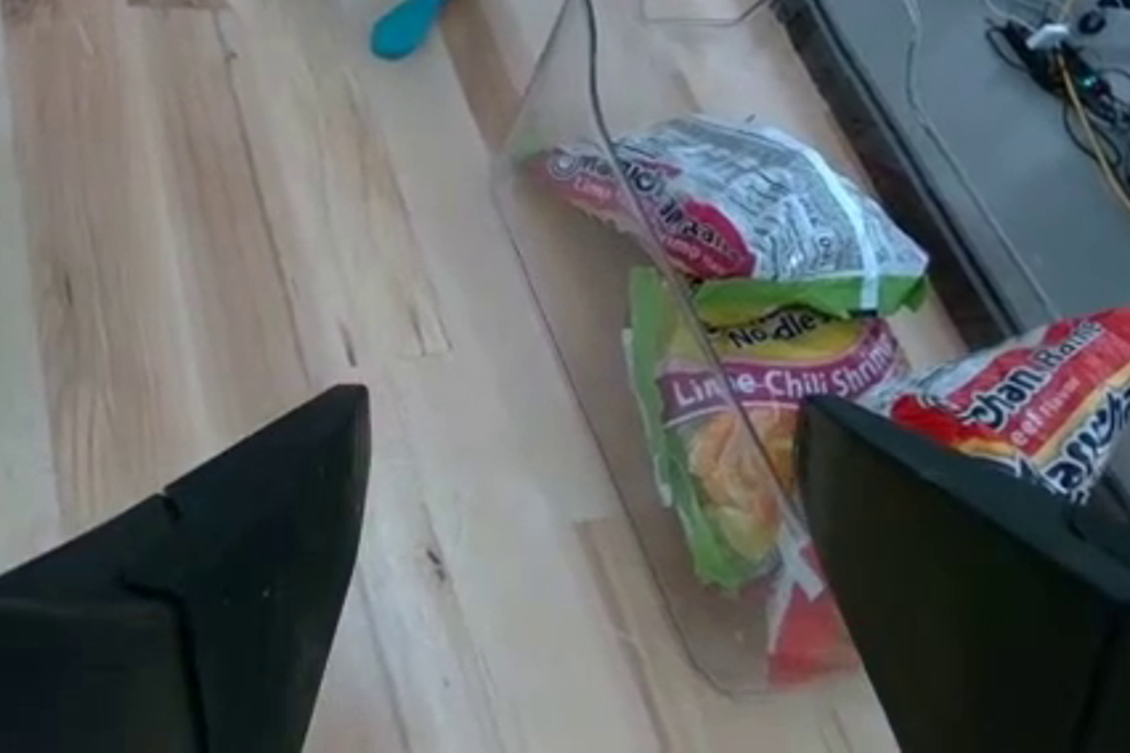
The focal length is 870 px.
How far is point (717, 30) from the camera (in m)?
0.481
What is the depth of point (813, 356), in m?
0.306
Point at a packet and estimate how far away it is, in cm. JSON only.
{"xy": [762, 218], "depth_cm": 29.3}
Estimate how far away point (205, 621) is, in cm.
6.2
